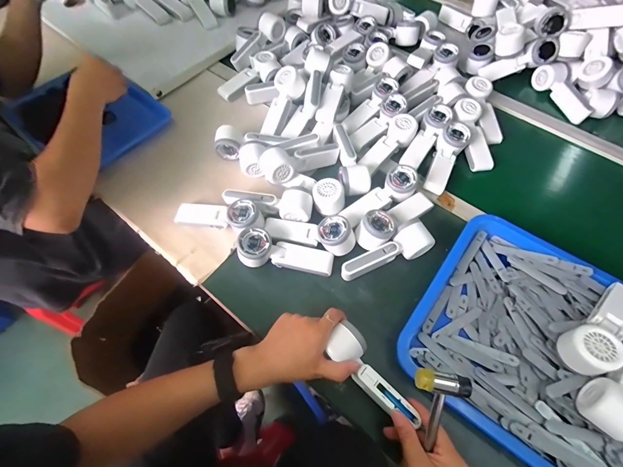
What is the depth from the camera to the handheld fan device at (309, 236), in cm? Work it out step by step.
Edge pixels: (269, 235), (355, 235)
Physical span across the view ~ 14.9 cm
Span in pixels = 355 - 269 = 86 px
Focal length ~ 300 px
Distance from the camera = focal length * physical span / span in pixels = 300 * 14.9 / 86 = 52.0 cm
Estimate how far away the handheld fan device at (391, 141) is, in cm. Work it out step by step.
Edge pixels: (413, 117), (369, 174)
Physical span across the view ~ 15.0 cm
Span in pixels = sqrt((413 - 369)**2 + (174 - 117)**2) = 72 px
Distance from the camera = focal length * physical span / span in pixels = 300 * 15.0 / 72 = 62.5 cm
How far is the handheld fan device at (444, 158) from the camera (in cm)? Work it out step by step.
Edge pixels: (463, 123), (427, 191)
Physical span across the view ~ 15.4 cm
Span in pixels = sqrt((463 - 427)**2 + (191 - 123)**2) = 77 px
Distance from the camera = focal length * physical span / span in pixels = 300 * 15.4 / 77 = 60.0 cm
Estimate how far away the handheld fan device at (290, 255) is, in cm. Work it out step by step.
Edge pixels: (236, 245), (333, 257)
Physical span across the view ~ 17.0 cm
Span in pixels = sqrt((333 - 236)**2 + (257 - 245)**2) = 98 px
Distance from the camera = focal length * physical span / span in pixels = 300 * 17.0 / 98 = 52.0 cm
